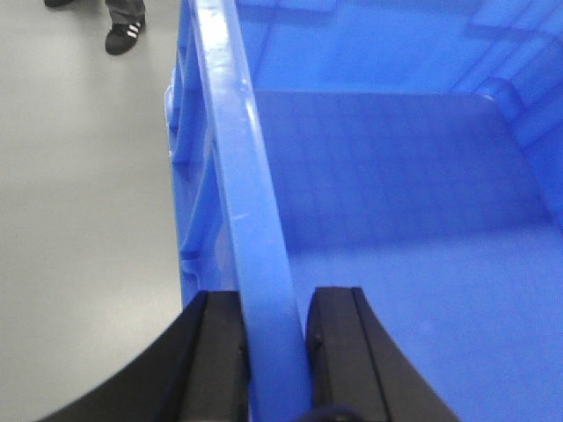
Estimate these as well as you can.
depth at the blue bin at (396, 220):
343 mm.
more distant: the surface at (37, 296) or the surface at (319, 299):
The surface at (37, 296).
distance camera to the surface at (340, 281):
304 mm.
depth of the surface at (349, 32):
326 mm.
camera depth of the surface at (241, 344):
98 mm.
closer to camera (the surface at (245, 229) vs the surface at (27, 338)):
The surface at (245, 229).
distance between the surface at (349, 32) and the blue bin at (396, 220):
148 mm.
